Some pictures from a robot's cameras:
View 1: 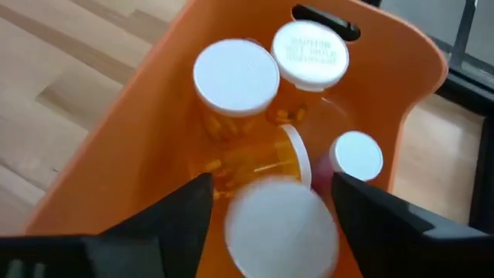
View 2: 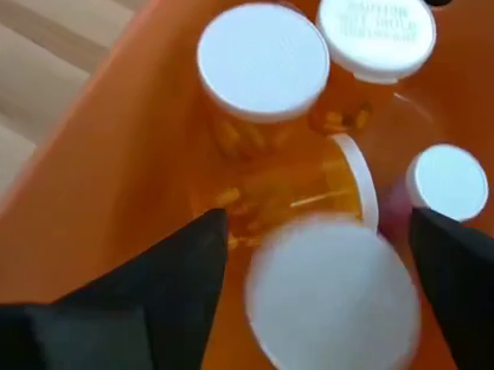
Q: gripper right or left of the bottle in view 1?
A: left
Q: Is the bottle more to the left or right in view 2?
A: right
